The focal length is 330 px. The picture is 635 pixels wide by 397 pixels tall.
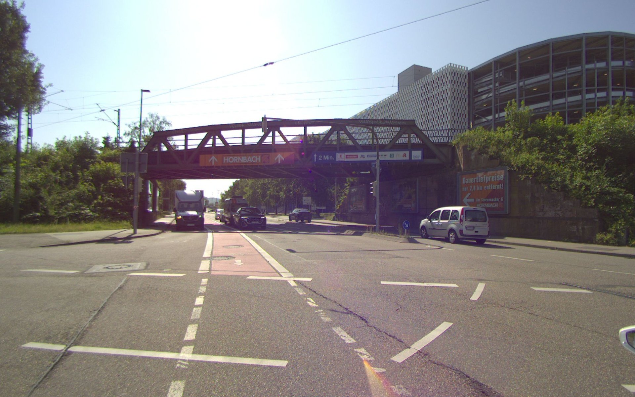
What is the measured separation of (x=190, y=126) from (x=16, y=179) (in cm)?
1318

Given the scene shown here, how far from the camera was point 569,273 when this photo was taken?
7789 mm

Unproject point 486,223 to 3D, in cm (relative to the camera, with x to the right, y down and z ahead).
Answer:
(787, 103, 1541)

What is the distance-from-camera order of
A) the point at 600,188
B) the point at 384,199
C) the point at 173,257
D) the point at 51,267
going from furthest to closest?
the point at 384,199 → the point at 600,188 → the point at 173,257 → the point at 51,267

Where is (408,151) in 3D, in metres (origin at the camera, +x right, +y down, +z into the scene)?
(7.01, -3.75, 25.71)

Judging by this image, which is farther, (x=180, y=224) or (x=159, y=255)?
(x=180, y=224)

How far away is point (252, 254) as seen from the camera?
10602mm

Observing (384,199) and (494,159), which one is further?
(384,199)

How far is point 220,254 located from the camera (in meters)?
10.7

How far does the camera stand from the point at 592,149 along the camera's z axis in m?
18.4

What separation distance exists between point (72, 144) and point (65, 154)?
326 cm

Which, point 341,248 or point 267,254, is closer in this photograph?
point 267,254

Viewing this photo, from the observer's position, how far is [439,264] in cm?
886

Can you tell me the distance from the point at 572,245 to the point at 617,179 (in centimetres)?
625

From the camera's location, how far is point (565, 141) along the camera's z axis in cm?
2035

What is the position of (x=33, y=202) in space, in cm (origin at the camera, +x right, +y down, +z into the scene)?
(-1976, 8, 2248)

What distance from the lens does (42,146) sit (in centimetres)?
3171

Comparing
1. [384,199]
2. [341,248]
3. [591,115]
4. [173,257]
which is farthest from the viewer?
[384,199]

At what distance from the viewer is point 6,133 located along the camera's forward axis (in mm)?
25773

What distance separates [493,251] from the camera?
1177 centimetres

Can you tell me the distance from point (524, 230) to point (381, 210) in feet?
48.8

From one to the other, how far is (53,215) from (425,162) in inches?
1064

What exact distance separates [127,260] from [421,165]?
2462 centimetres
